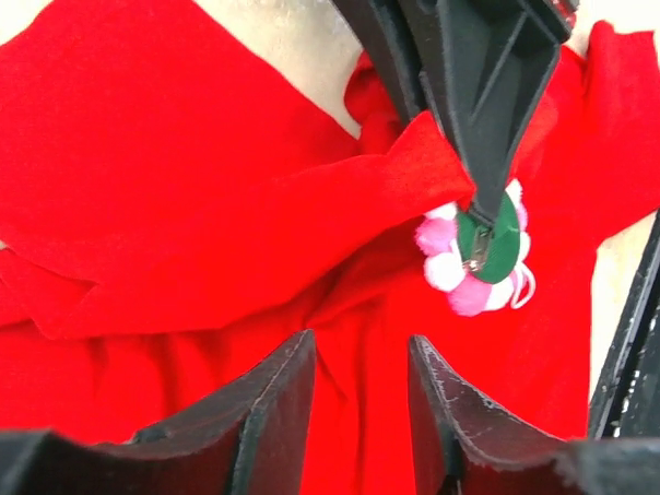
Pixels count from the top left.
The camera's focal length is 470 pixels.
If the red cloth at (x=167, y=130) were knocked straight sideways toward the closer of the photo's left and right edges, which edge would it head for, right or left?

left

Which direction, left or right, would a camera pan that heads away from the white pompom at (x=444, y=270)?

left

